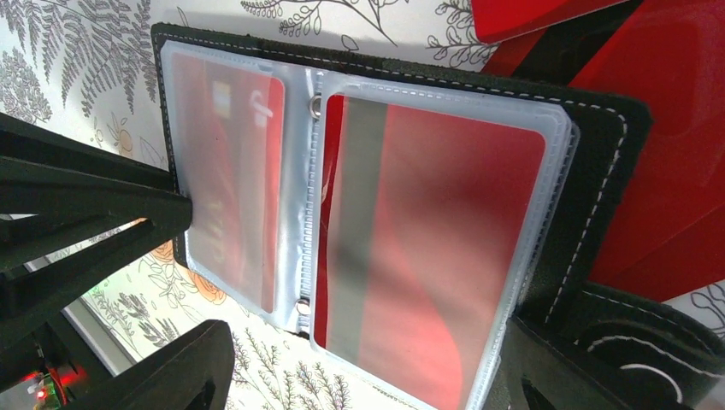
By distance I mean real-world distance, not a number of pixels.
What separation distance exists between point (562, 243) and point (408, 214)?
0.036 meters

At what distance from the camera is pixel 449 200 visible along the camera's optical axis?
0.087 m

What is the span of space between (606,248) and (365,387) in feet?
0.318

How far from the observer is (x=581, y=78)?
0.249ft

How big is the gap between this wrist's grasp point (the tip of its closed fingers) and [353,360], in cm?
3.2

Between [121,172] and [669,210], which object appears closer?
[669,210]

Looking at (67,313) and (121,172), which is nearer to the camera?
(121,172)

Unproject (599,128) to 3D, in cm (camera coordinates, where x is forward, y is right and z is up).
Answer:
(7.1, 4.6, 1.6)

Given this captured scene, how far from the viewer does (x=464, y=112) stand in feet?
0.263

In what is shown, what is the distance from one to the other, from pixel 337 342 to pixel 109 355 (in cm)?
23.1

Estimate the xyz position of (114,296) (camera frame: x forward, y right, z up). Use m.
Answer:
(0.234, -0.161, -0.057)

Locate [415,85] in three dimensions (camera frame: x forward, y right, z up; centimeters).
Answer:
(8.6, 1.2, 2.9)

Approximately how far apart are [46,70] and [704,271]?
0.944ft

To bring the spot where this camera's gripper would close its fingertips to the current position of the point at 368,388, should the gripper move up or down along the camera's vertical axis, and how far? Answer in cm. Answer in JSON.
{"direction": "down", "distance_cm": 3.3}

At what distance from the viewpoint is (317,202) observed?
11.0 centimetres

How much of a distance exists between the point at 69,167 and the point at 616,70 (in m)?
0.175

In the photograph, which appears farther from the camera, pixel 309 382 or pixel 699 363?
pixel 309 382

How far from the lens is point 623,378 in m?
0.061

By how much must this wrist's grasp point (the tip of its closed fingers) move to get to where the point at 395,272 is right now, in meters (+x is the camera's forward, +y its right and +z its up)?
(0.007, 0.007, 0.016)

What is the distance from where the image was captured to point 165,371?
0.221ft

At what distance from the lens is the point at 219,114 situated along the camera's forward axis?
122 mm

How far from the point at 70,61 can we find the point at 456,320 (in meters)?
0.221

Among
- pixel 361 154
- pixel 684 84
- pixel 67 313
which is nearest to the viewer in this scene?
pixel 684 84

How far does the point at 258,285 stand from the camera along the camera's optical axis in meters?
0.135

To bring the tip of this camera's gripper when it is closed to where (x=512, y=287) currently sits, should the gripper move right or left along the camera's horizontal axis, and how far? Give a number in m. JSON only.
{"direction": "right", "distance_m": 0.033}

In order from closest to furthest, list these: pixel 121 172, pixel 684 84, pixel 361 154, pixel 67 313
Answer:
pixel 684 84, pixel 361 154, pixel 121 172, pixel 67 313

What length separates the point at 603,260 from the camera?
0.083 meters
